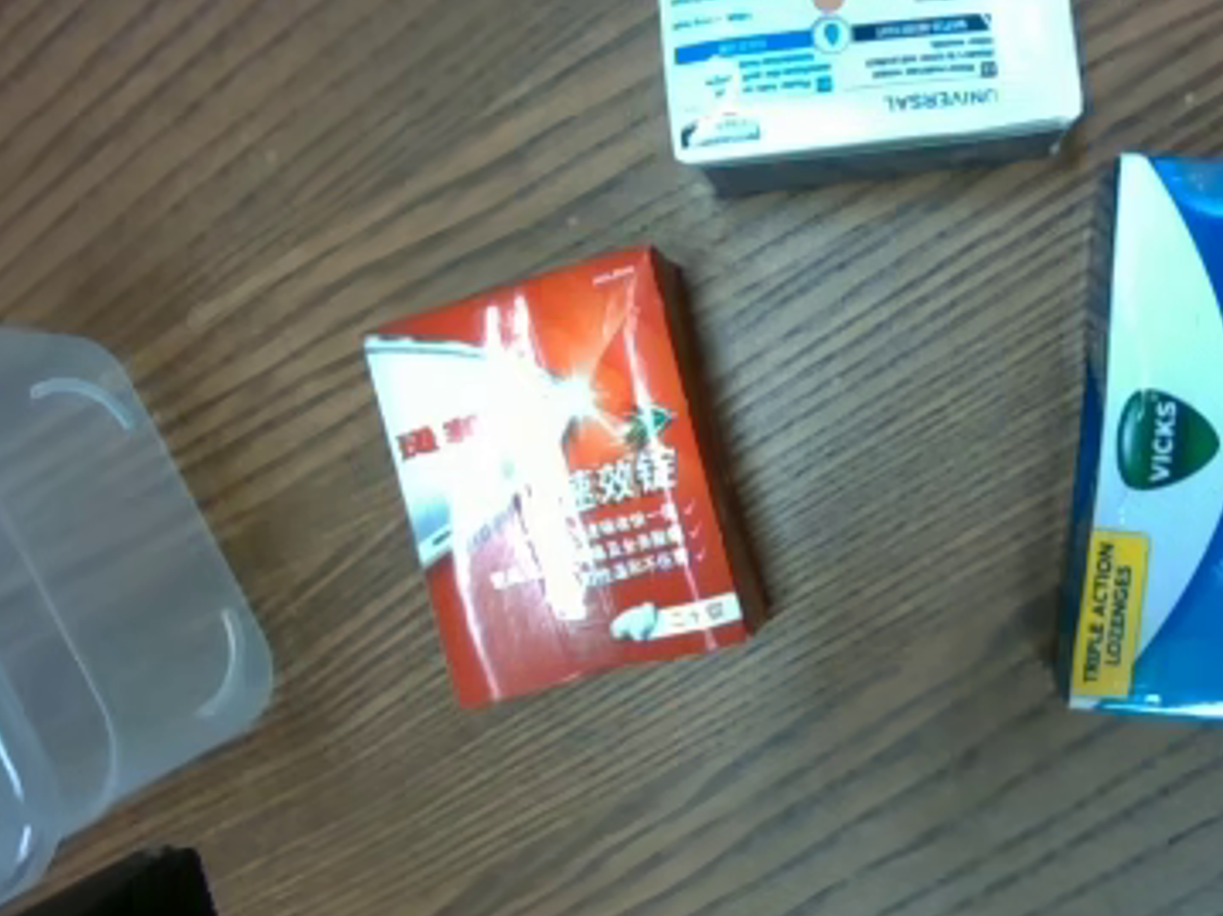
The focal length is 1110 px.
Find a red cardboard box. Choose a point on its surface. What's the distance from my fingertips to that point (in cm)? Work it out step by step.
Where the fingertips would meet: at (720, 912), depth ≈ 9.5 cm
Red cardboard box: at (577, 546), depth ≈ 23.8 cm
Forward = object depth - fingertip depth = 23.8 - 9.5 = 14.3 cm
Right of the fingertips ≈ -3.1 cm
Down from the fingertips ≈ -2.6 cm
Distance = sqrt(forward^2 + right^2 + down^2) = sqrt(14.3^2 + (-3.1)^2 + (-2.6)^2) = 14.9 cm
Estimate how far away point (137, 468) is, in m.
0.27
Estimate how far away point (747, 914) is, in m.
0.27
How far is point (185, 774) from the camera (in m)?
0.30
